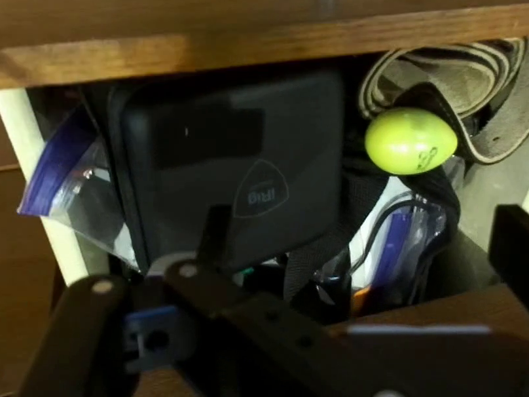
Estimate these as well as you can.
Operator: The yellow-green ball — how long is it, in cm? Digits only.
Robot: 5
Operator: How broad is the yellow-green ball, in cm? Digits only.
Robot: 4
